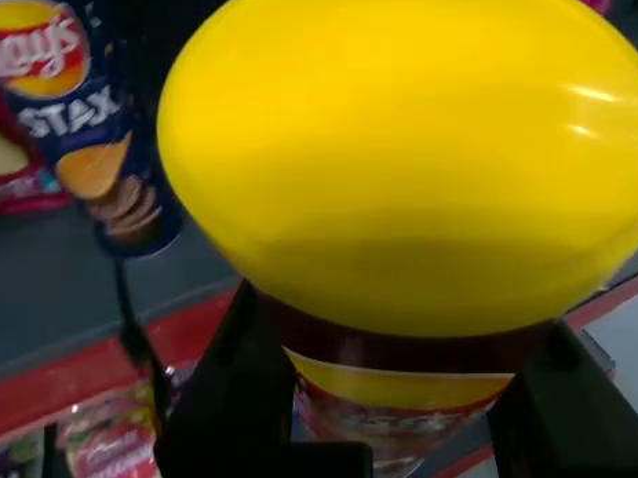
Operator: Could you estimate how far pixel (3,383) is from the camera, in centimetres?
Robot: Maybe 29cm.
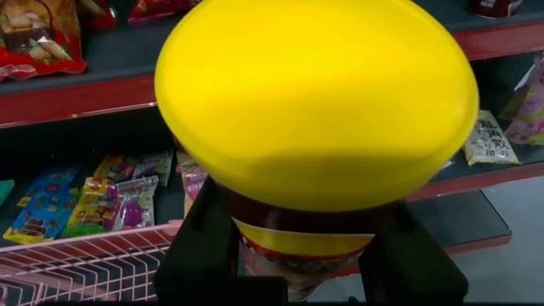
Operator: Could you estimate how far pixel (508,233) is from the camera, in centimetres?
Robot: Maybe 106cm.
